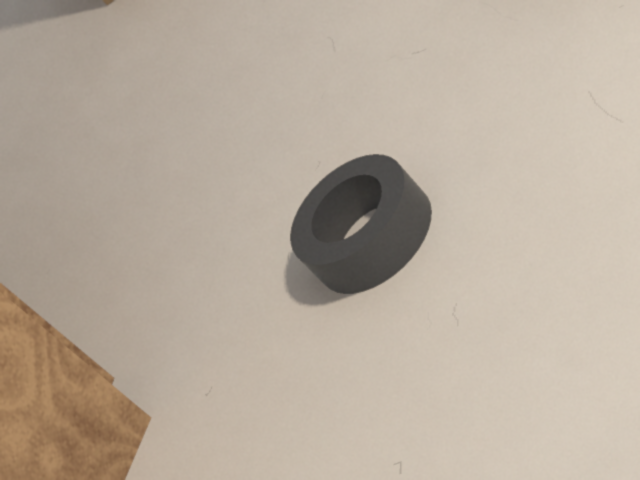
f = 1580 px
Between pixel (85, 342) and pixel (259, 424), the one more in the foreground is pixel (259, 424).
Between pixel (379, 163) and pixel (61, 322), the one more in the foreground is pixel (379, 163).
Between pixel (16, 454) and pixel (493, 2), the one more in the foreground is pixel (16, 454).
